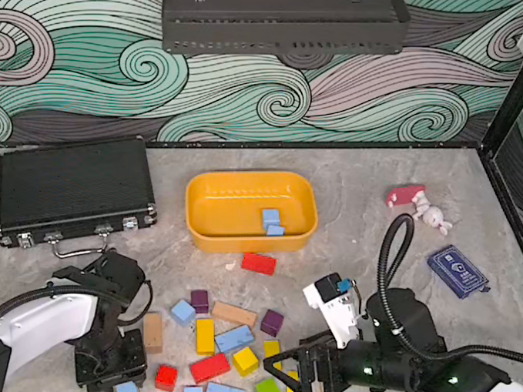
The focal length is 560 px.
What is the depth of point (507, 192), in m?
1.220
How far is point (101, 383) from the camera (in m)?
0.792
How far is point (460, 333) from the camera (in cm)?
95.3
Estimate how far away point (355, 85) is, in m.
1.173
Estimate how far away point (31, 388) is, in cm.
89.3
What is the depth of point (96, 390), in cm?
80.9
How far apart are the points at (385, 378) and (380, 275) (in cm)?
14.4
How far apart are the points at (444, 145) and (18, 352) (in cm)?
108.0
